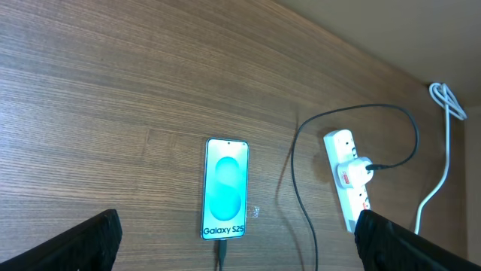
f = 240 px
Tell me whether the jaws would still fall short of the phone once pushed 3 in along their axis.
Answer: yes
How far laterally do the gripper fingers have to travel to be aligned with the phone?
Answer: The arm's lateral step to align the jaws with the phone is 1 in to the left.
